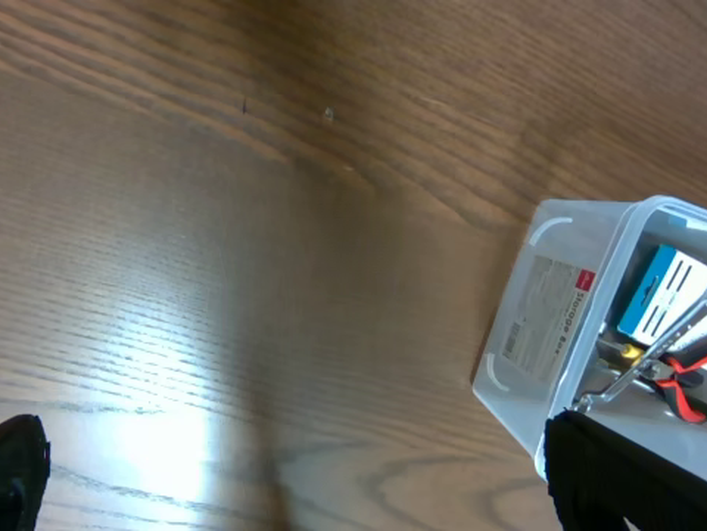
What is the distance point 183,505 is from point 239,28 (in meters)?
0.325

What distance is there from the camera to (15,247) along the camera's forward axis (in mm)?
266

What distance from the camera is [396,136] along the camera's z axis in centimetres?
32.6

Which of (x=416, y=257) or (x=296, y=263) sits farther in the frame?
(x=416, y=257)

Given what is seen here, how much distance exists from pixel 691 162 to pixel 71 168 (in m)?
0.466

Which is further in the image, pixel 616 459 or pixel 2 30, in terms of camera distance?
pixel 2 30

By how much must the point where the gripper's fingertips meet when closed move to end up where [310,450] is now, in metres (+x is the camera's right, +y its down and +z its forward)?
(-0.025, 0.106, 0.265)

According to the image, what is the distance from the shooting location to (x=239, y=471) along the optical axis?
1.131ft

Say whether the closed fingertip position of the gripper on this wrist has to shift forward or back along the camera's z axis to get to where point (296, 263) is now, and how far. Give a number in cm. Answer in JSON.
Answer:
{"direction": "forward", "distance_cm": 22.8}

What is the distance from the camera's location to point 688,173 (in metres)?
0.413

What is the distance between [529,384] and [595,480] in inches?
10.55

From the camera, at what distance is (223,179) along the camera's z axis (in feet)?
0.969

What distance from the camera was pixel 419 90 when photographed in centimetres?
32.4

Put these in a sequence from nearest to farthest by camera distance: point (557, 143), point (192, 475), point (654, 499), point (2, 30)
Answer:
1. point (654, 499)
2. point (2, 30)
3. point (192, 475)
4. point (557, 143)

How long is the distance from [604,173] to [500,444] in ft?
0.779

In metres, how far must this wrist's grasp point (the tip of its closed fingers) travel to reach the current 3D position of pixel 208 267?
0.230

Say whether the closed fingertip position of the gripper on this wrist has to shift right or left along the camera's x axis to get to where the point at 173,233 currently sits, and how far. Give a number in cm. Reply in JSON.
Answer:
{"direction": "left", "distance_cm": 10.5}

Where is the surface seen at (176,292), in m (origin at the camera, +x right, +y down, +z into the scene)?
(-0.115, 0.018, 0.302)

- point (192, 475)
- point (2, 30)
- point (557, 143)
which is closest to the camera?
point (2, 30)

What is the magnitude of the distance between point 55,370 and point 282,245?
0.542 ft

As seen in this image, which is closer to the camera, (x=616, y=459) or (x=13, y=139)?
(x=616, y=459)

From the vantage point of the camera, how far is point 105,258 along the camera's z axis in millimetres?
283

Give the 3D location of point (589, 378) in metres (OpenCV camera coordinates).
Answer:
(0.200, 0.096, 0.421)

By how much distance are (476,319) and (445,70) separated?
18.4 cm

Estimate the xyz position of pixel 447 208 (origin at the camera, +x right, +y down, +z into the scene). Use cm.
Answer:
(6.6, -4.1, 35.0)

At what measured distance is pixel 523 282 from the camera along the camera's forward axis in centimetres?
36.3

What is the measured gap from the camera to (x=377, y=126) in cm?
32.0
